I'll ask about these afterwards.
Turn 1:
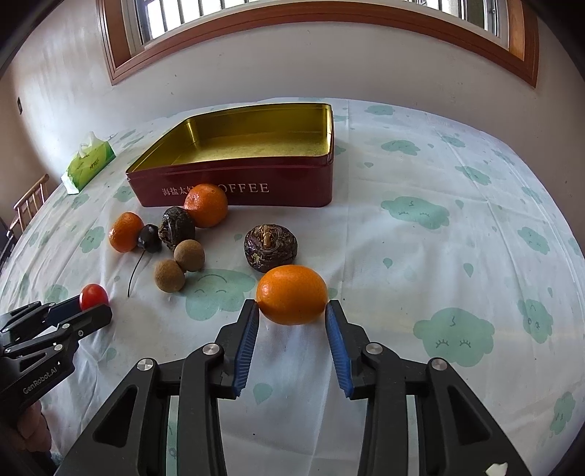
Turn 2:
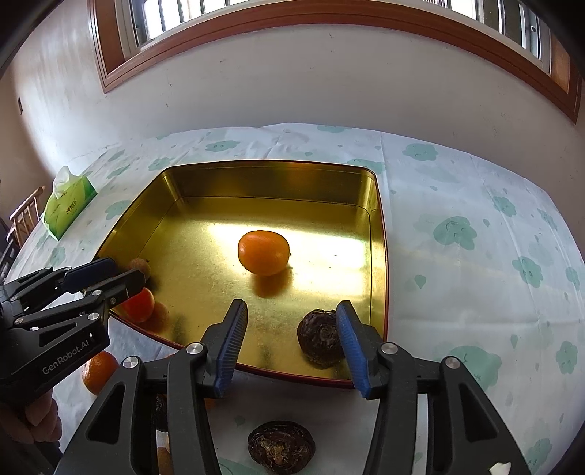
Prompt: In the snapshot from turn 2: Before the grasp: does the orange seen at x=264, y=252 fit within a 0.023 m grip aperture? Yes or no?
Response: No.

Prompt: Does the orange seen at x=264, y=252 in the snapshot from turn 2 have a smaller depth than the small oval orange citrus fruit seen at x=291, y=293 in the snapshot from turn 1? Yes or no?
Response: No.

